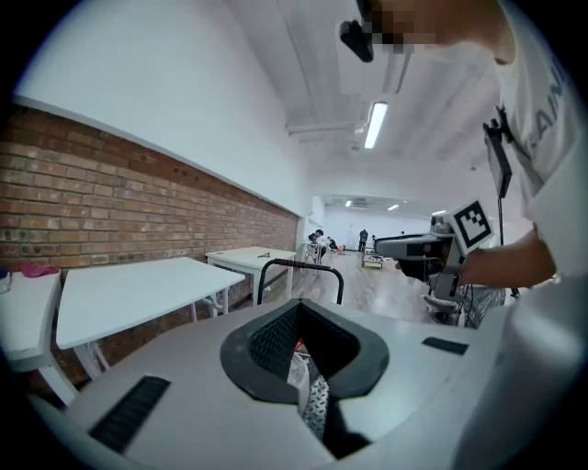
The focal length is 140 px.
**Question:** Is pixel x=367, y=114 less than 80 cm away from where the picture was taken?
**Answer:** no

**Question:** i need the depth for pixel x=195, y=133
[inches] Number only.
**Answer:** 27.1

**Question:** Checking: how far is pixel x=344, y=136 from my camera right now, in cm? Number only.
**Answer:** 254.2

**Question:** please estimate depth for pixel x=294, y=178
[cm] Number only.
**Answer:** 269.1

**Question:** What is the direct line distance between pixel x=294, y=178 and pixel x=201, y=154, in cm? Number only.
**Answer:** 207.8

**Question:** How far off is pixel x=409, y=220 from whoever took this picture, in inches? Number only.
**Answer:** 181.9

